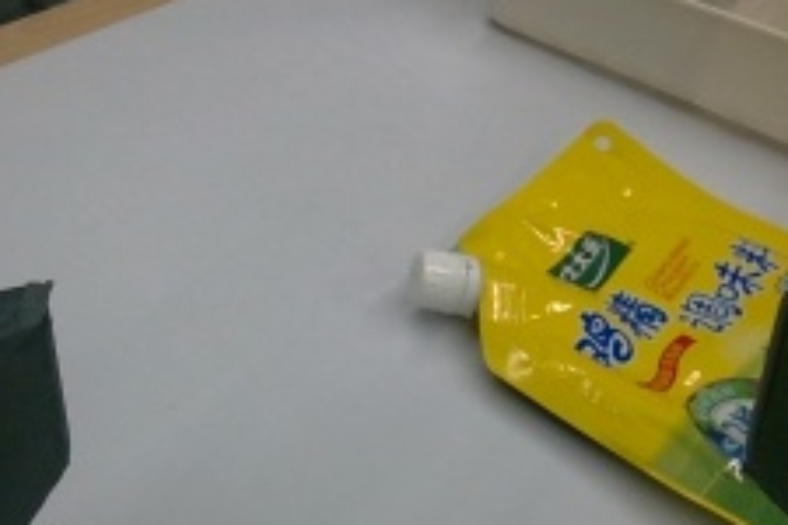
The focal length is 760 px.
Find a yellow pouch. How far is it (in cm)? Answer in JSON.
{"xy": [632, 278], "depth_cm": 28.0}
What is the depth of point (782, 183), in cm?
34.4
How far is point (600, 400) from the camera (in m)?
0.234
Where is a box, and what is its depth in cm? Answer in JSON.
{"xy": [730, 40], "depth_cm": 33.8}
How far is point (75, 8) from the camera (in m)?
0.434
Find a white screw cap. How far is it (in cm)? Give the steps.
Pixel: (446, 271)
Opposite edges: (411, 285), (478, 285)
Size in the image = 478 - 411 = 67 px
Actual size: about 2.2 cm
Distance from the camera = focal length * actual size / size in the image = 760 * 2.2 / 67 = 25.0 cm
